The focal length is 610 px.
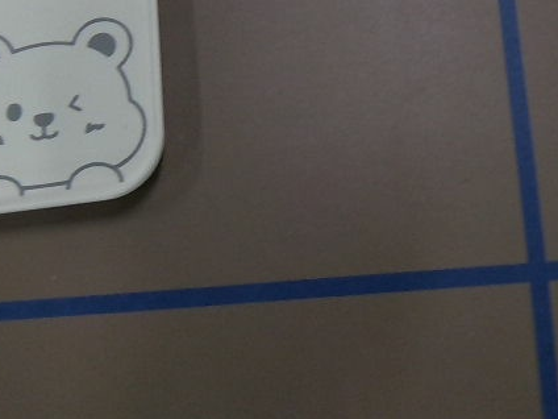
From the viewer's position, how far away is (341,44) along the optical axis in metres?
0.355

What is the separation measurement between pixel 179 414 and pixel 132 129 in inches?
6.14

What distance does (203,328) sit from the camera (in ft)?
1.094

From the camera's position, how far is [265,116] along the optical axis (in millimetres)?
350

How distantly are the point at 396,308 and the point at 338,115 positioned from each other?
0.114 metres

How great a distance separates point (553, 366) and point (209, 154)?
21.9 cm

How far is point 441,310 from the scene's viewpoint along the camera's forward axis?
327mm

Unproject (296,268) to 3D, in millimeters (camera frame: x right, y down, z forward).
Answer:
(10, 32, 335)

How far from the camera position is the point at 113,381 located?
0.332m

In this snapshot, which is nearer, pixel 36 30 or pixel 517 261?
pixel 517 261

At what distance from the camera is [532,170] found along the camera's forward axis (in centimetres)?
33.5

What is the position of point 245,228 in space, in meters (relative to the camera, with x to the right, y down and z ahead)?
(-0.018, 0.010, 0.341)

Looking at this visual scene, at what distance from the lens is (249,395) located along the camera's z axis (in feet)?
1.071

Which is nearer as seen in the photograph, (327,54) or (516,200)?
(516,200)

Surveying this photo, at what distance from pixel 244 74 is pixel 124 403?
19.2cm

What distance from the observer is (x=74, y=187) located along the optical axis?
344 millimetres

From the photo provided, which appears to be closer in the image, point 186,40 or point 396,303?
point 396,303

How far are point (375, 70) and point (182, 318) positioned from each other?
0.178 meters

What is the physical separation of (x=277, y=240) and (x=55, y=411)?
145 millimetres

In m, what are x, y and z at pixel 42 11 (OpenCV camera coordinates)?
(-0.139, -0.117, 0.362)

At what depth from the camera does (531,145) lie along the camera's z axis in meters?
0.337
